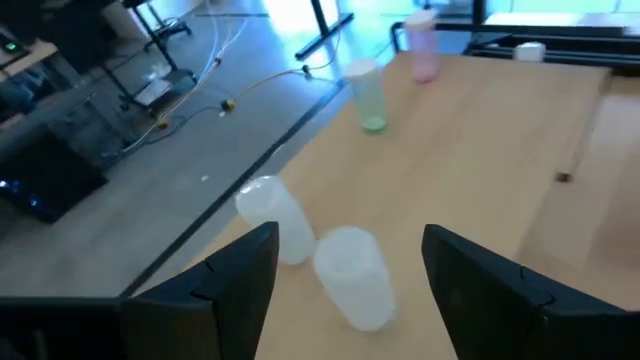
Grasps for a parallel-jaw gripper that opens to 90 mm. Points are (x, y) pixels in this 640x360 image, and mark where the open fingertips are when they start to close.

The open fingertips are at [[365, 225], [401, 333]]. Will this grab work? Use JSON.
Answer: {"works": true}

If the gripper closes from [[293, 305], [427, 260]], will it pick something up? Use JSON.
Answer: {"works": true}

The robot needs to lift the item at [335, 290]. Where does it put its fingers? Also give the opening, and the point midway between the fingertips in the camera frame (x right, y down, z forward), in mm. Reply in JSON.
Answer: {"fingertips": [[312, 306], [403, 258]], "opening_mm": 53, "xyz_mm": [19, 52, 169]}

